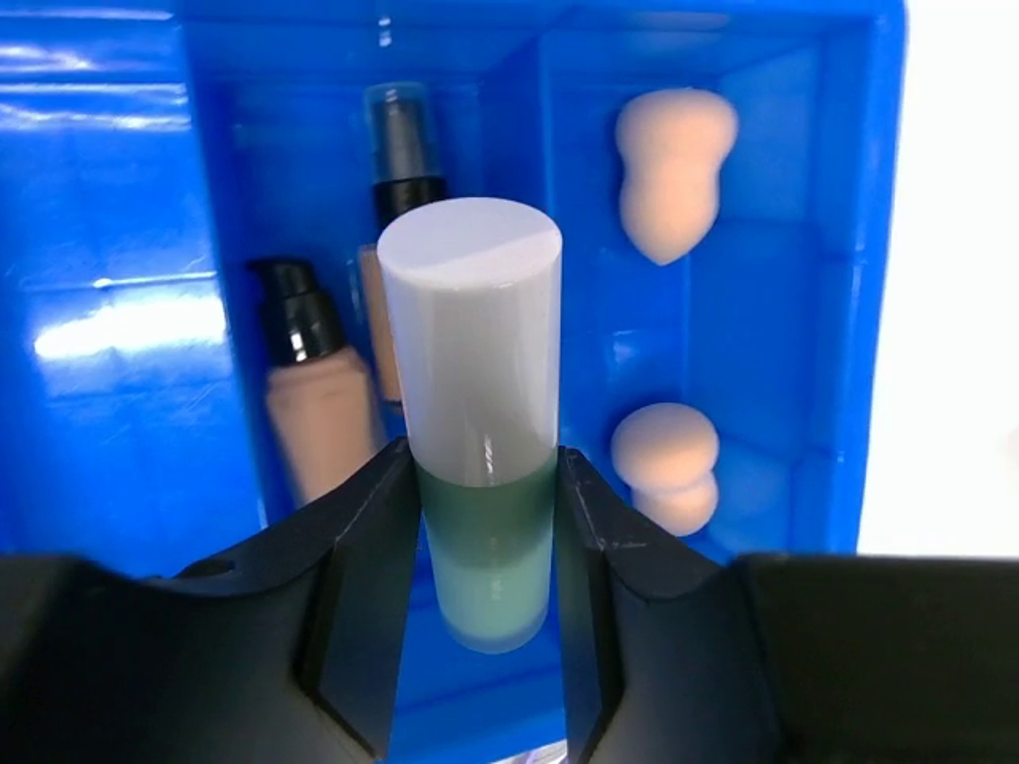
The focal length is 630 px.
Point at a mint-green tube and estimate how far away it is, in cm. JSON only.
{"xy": [473, 400], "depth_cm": 10.5}
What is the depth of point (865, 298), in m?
0.177
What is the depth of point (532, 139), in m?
0.169
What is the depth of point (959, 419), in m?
0.319
